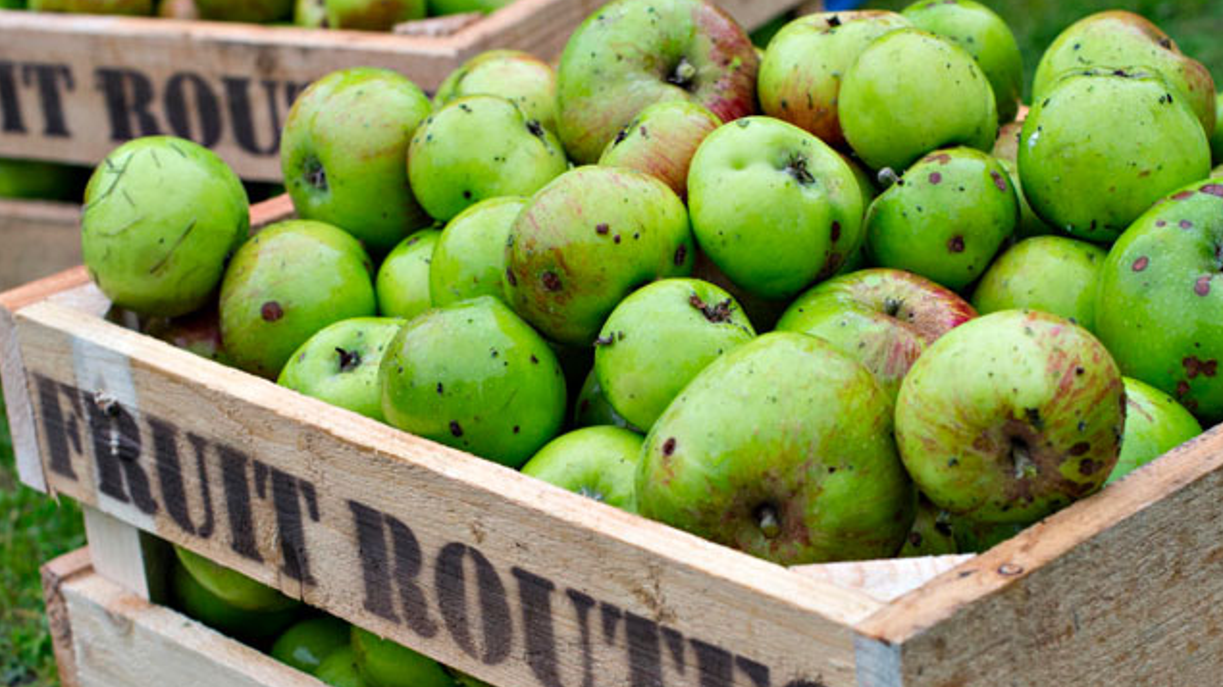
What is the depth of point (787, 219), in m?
2.240
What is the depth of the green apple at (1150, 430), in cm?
197.5
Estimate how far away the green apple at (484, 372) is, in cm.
218.0
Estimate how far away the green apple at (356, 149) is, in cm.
271.3
